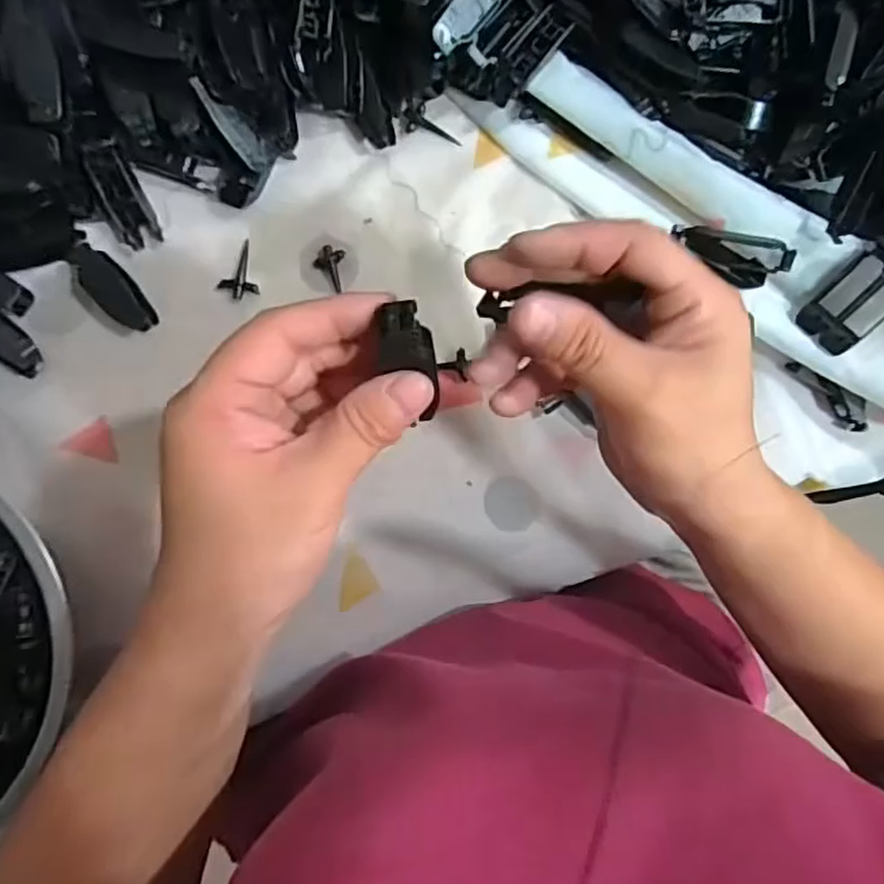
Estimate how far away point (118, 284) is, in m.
0.34
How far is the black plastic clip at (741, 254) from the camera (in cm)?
36.2
